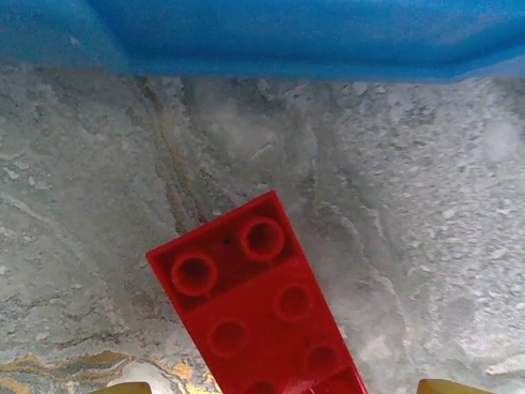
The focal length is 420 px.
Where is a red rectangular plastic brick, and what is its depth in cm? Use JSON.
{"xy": [236, 277], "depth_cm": 9.4}
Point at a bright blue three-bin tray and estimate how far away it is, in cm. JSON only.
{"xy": [358, 34], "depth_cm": 6.7}
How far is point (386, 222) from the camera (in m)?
0.121
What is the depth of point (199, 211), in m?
0.109
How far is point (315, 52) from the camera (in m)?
0.075
